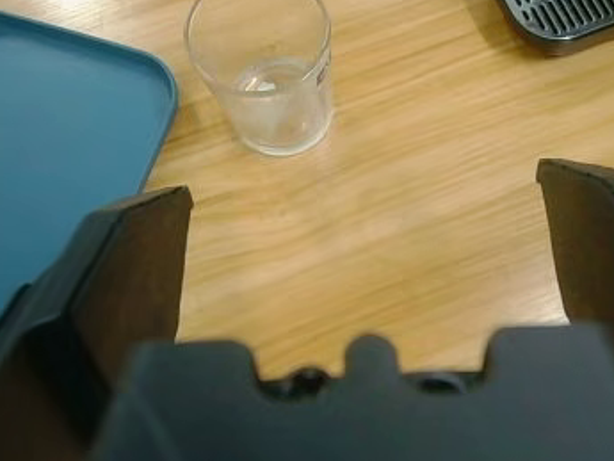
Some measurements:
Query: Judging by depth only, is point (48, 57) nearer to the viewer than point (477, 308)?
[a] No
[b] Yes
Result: a
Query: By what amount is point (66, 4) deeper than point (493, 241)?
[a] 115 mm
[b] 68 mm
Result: b
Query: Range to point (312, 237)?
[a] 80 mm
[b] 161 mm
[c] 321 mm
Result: c
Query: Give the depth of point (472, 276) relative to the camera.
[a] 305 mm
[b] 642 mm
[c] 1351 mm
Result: a
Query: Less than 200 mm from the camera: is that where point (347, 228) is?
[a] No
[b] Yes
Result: a
